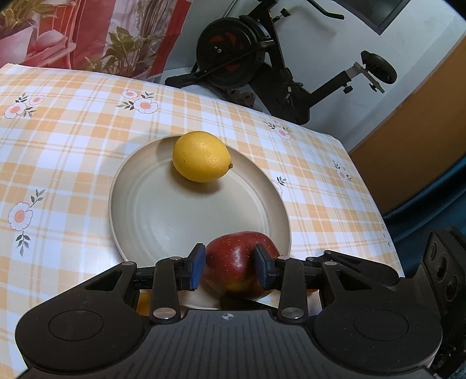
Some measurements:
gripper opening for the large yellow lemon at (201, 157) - 5.7 centimetres
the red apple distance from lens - 14.1 centimetres
